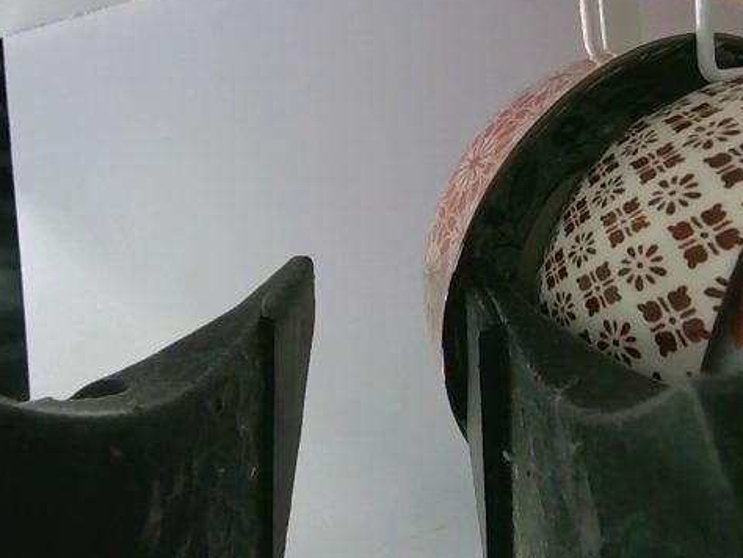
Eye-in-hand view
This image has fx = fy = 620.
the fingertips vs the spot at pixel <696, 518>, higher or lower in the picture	higher
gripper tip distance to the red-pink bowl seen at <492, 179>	0.037 metres
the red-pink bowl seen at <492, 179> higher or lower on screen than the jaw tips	higher
